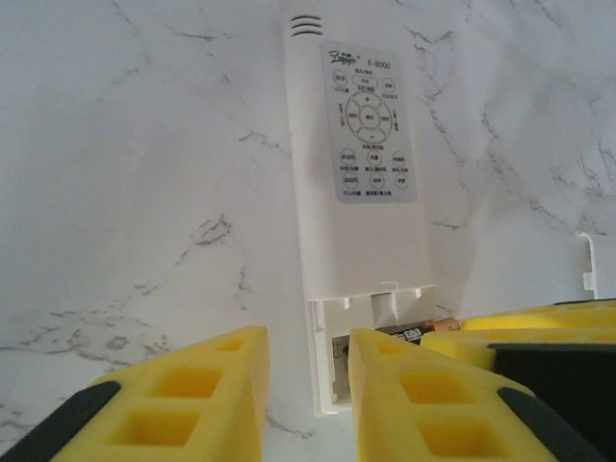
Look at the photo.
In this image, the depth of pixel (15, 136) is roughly 10.8 centimetres.
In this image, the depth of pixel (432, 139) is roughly 17.7 centimetres.
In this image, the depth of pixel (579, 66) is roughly 24.0 centimetres.
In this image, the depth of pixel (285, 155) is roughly 14.3 centimetres.
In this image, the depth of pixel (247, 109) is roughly 14.0 centimetres.
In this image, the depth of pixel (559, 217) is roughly 20.9 centimetres.
